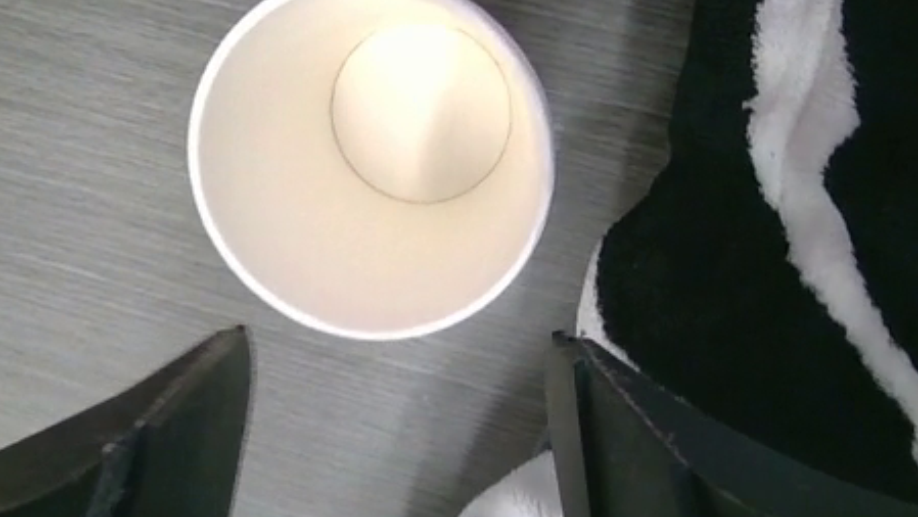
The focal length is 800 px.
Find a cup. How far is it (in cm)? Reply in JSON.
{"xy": [373, 154], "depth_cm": 27.7}
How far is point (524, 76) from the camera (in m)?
0.180
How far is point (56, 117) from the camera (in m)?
0.311
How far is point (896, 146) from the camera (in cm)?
16.3
